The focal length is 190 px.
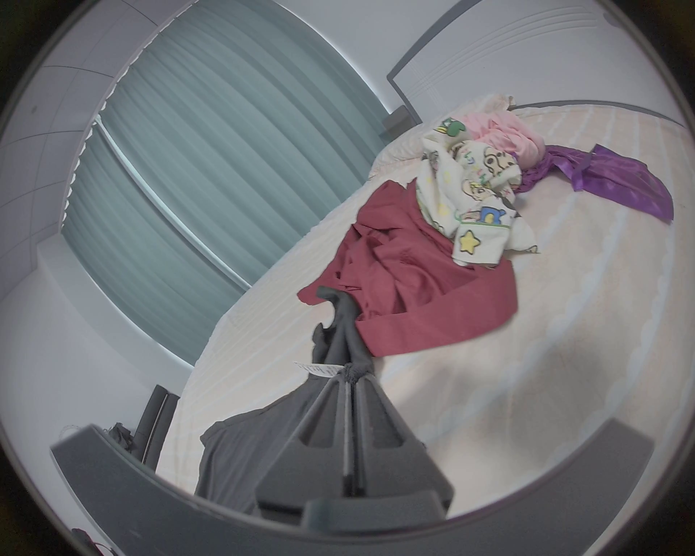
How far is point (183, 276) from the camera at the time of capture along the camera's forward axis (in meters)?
1.38

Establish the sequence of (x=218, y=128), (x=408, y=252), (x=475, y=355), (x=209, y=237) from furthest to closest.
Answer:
(x=209, y=237)
(x=218, y=128)
(x=408, y=252)
(x=475, y=355)

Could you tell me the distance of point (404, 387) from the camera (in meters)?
0.16

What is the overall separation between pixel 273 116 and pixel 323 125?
1.212ft

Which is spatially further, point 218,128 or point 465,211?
point 218,128

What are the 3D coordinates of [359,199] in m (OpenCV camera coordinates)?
(0.058, -0.355, 0.802)

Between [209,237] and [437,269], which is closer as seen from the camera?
[437,269]

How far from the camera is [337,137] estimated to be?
1.17 m

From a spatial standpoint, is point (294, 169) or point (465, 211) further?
point (294, 169)

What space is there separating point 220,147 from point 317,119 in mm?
735

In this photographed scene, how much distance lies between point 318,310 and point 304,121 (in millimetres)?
1383

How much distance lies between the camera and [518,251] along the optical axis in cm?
16.5

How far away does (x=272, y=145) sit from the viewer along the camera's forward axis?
3.610 feet

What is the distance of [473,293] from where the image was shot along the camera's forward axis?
5.14 inches

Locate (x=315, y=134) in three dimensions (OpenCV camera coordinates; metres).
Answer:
(-0.221, -1.027, 1.127)

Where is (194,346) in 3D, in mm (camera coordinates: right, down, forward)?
(-1799, 806, 1769)

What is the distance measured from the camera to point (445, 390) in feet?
0.45

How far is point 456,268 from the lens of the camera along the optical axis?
16.6cm

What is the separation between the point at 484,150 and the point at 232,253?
165.3 cm

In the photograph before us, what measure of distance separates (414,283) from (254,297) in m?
0.91

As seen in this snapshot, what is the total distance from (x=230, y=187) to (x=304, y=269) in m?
1.10

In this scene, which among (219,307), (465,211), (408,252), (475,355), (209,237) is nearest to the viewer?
(475,355)

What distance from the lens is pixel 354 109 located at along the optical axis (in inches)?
43.20
